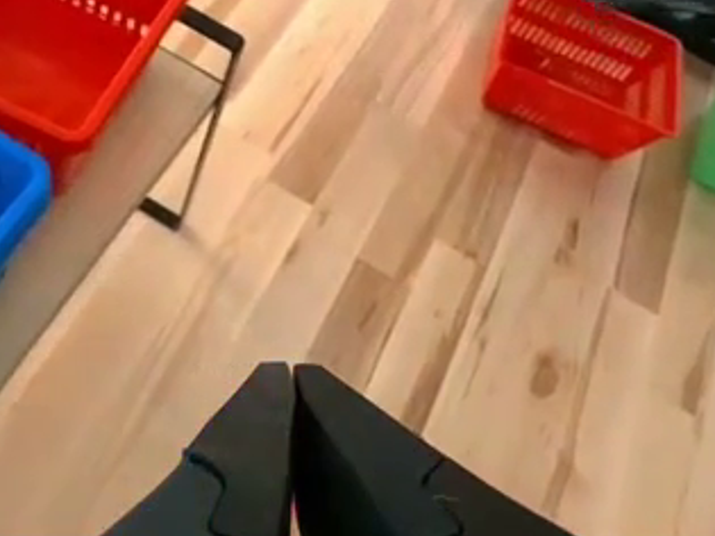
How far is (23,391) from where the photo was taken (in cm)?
39.9

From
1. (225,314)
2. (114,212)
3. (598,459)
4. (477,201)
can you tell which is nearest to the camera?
(114,212)

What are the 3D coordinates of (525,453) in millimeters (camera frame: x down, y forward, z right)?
(121, 503, 107)

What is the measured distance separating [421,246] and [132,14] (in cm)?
28.2

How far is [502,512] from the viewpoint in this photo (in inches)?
2.62

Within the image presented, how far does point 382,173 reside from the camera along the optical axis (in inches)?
22.17

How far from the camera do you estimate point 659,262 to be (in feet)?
2.040

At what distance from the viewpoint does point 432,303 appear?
52.8cm

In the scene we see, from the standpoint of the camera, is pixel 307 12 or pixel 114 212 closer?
pixel 114 212

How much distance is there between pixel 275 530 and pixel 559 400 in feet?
1.627

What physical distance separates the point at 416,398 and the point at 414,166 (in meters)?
0.183

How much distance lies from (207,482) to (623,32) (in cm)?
67.7

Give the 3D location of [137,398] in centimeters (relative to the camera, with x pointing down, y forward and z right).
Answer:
(7.8, 42.3, -13.1)

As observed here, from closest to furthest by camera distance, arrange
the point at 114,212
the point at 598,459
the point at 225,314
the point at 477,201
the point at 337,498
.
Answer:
the point at 337,498
the point at 114,212
the point at 225,314
the point at 598,459
the point at 477,201

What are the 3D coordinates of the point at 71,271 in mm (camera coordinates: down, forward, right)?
(1, 289, -118)

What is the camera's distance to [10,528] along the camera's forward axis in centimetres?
36.7

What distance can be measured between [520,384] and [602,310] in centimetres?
10.1

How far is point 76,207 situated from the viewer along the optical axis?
0.303 metres

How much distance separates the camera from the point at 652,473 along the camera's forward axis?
53.2cm

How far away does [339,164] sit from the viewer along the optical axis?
552mm

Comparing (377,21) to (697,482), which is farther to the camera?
(377,21)

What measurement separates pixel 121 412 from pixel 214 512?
38.0 centimetres

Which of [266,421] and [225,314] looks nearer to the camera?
[266,421]
